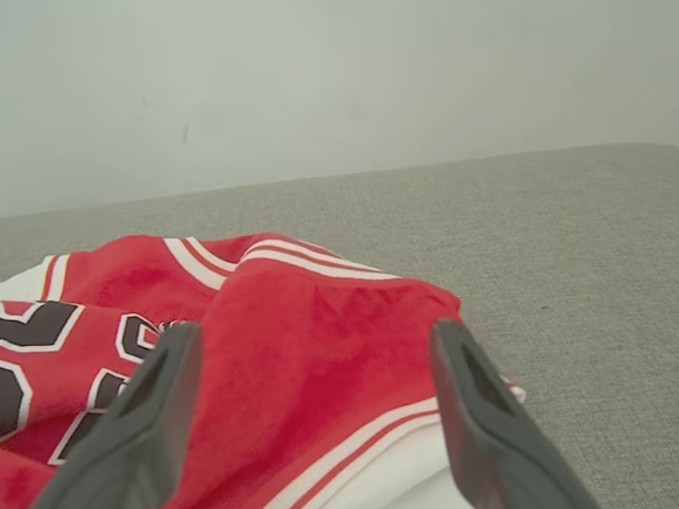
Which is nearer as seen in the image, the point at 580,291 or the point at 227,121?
the point at 580,291

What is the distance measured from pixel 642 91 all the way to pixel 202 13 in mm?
434

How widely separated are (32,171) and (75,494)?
1.974 ft

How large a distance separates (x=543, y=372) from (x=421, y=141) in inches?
15.37

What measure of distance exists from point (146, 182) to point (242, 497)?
47.4cm

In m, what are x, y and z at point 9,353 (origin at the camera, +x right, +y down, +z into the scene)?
(-0.119, 0.036, 0.203)

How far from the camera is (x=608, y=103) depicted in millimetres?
584

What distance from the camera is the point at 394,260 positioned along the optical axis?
322 millimetres

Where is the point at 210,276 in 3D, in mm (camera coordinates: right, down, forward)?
(-64, 11, 281)

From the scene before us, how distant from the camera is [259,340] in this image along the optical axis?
21.5 centimetres

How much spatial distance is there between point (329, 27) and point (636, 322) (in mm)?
390

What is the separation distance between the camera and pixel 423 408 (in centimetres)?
20.5

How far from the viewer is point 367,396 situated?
21.2 cm

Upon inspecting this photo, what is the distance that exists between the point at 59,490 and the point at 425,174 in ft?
1.264

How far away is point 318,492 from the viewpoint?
18.6cm

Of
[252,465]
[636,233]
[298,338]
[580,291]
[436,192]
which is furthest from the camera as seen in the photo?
[436,192]

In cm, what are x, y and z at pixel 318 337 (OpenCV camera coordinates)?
(-0.8, 3.2, 22.2)

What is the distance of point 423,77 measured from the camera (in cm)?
56.2

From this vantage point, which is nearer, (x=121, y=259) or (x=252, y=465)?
(x=252, y=465)

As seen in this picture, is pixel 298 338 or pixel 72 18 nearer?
pixel 298 338

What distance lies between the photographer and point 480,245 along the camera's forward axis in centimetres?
33.0

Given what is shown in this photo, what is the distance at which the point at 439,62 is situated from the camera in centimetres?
55.6

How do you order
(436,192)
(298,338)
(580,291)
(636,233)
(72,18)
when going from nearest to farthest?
1. (298,338)
2. (580,291)
3. (636,233)
4. (436,192)
5. (72,18)
